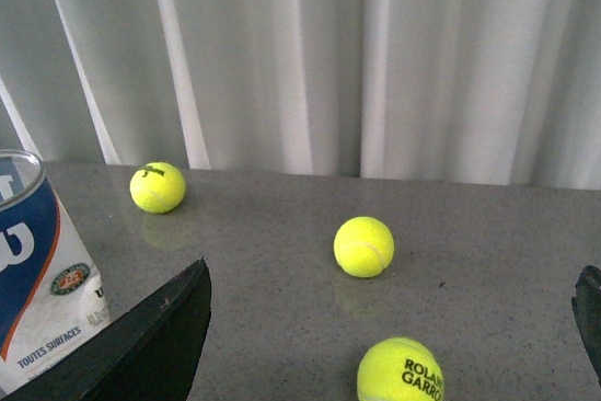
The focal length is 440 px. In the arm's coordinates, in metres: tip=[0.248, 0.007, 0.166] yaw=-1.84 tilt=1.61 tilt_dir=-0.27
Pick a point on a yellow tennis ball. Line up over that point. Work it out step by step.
Yellow tennis ball: at (399, 379)
Going straight down, the gripper lands: below the image
Offset right in the image ~ 0.022 m
Offset up in the image ~ 0.132 m
Image right, in the arm's axes = (cos(yaw), sin(yaw)) = (cos(-1.84), sin(-1.84)) = (-0.266, -0.964)
Image up, in the arm's axes = (-sin(yaw), cos(yaw)) = (0.964, -0.266)
Move = offset right * image right + offset up * image up = 0.022 * (-0.266, -0.964) + 0.132 * (0.964, -0.266) = (0.121, -0.056) m
Target = tip + move = (0.248, 0.007) + (0.121, -0.056) = (0.369, -0.049) m
Distance to move = sqrt(0.121**2 + (-0.056)**2) = 0.133 m
Already lined up (within 0.02 m)? 0.133 >= 0.02, so no
